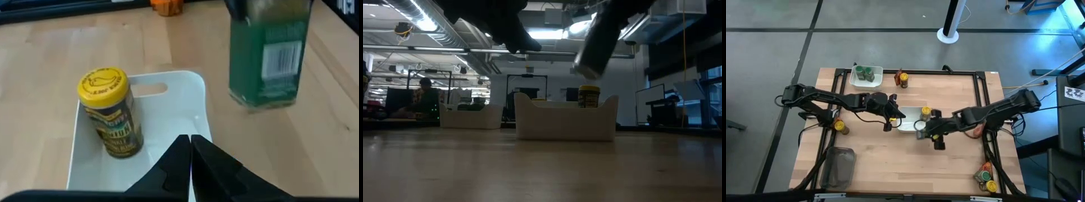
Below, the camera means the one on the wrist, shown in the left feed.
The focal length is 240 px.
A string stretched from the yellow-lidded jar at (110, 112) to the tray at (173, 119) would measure 12.0 cm.
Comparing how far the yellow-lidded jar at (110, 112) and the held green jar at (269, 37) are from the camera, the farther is the yellow-lidded jar.
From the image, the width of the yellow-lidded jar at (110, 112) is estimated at 4.3 cm.
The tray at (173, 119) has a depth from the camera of 32.9 cm.
